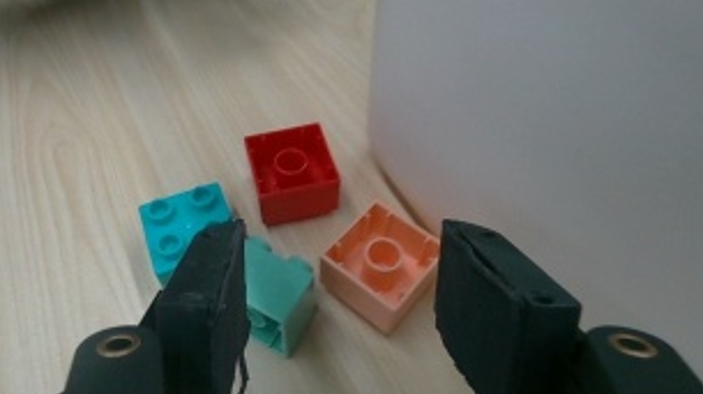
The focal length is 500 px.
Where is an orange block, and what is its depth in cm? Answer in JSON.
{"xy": [379, 263], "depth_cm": 17.6}
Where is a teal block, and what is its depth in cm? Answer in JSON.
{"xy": [280, 300], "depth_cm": 15.1}
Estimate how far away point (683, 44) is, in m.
0.08
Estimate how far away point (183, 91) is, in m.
0.25
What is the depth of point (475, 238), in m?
0.09
